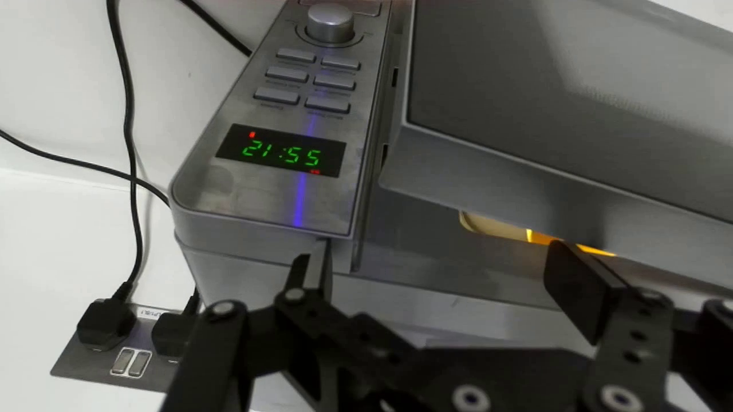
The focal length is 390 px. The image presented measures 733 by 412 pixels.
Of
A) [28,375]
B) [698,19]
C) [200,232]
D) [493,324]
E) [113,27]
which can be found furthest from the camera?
[28,375]

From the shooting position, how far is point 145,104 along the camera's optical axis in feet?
1.421

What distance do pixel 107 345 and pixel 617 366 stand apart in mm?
468

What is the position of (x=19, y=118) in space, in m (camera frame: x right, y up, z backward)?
(-0.412, 0.105, -0.474)

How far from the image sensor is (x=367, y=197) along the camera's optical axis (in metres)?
0.189

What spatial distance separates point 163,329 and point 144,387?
56 millimetres

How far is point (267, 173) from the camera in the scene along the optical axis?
16.8 cm

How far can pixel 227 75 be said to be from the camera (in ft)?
1.289

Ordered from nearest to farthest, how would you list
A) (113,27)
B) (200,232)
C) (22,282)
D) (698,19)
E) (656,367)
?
(656,367) < (200,232) < (698,19) < (113,27) < (22,282)

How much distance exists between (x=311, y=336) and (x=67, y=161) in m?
0.557

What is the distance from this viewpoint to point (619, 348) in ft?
0.279

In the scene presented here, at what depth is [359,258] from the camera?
0.565 feet

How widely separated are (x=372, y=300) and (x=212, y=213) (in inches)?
3.15

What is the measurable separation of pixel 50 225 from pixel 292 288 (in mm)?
536

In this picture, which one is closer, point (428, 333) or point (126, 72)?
point (428, 333)

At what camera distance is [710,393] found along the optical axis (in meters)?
0.106

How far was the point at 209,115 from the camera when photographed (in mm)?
436

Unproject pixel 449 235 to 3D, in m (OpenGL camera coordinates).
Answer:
(0.043, -0.015, -0.190)

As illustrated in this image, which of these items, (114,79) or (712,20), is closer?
(712,20)

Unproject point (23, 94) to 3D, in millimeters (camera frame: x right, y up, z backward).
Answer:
(-382, 126, -445)

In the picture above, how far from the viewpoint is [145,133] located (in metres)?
0.465

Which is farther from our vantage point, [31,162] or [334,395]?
[31,162]

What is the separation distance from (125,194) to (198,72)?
0.242 m
